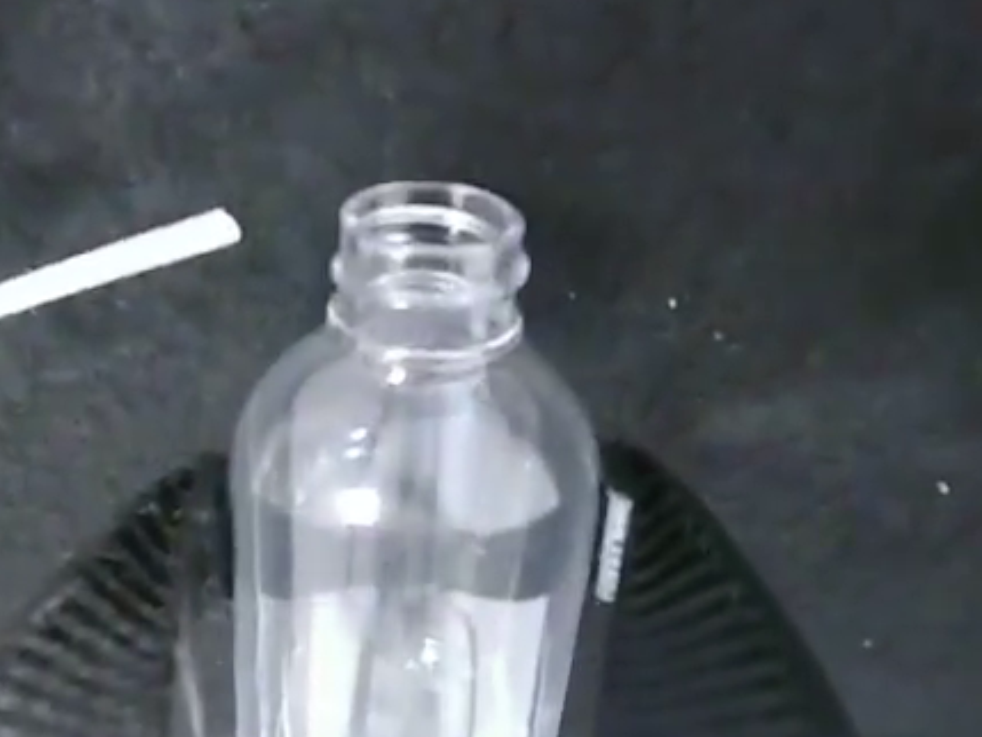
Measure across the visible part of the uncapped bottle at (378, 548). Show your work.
Real span ≈ 4.2 cm
Edge pixels: (232, 548), (596, 548)
Apparent span = 596 − 232 = 364 px
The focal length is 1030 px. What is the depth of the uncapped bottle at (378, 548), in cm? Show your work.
Depth = focal length × real span / apparent span = 1030 × 4.2 / 364 = 11.9 cm
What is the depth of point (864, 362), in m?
0.131
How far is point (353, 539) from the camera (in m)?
0.113
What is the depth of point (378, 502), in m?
0.112
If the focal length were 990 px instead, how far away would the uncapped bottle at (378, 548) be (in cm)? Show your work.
Depth = focal length × real span / apparent span = 990 × 4.2 / 364 = 11.4 cm
